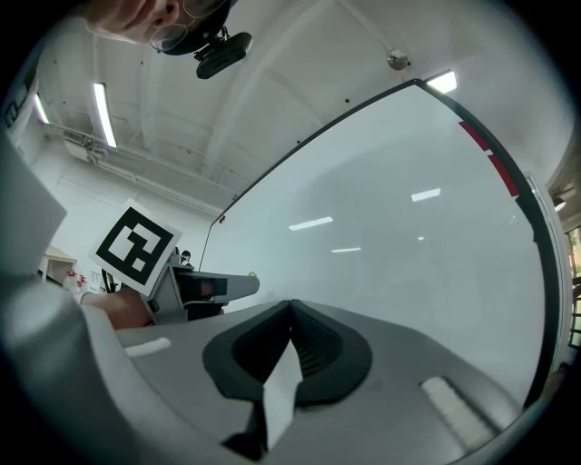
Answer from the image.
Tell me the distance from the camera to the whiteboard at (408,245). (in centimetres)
10.9
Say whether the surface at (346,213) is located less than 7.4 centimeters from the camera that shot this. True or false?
False
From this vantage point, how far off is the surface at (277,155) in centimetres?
248.3
